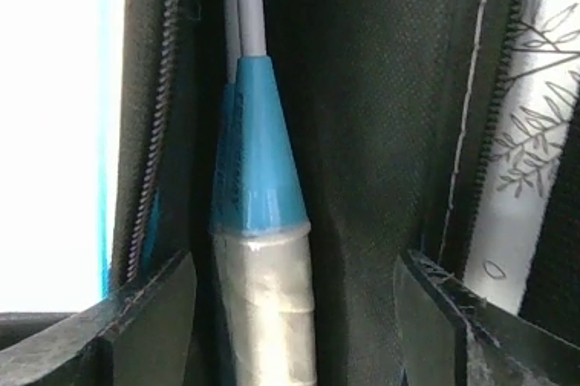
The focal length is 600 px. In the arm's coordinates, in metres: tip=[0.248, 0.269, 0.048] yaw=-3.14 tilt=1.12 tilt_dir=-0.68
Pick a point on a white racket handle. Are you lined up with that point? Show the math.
White racket handle: pixel (268, 354)
Where the gripper would land if lowered vertically: (289, 270)
Error right in the image ≈ 0.002 m
Error up in the image ≈ -0.020 m
Image right, in the arm's axes = (cos(yaw), sin(yaw)) = (cos(-3.14), sin(-3.14)) = (-1.000, -0.002)
Image up, in the arm's axes = (-sin(yaw), cos(yaw)) = (0.002, -1.000)
Move = error right × image right + error up × image up = 0.002 × (-1.000, -0.002) + (-0.020) × (0.002, -1.000) = (-0.002, 0.020) m
New position = tip + move = (0.248, 0.269) + (-0.002, 0.020) = (0.246, 0.289) m
Length of the move = √((-0.002)² + 0.020²) = 0.02010 m
Lined up (within 0.02 m)? 0.02010 ≥ 0.02, so no
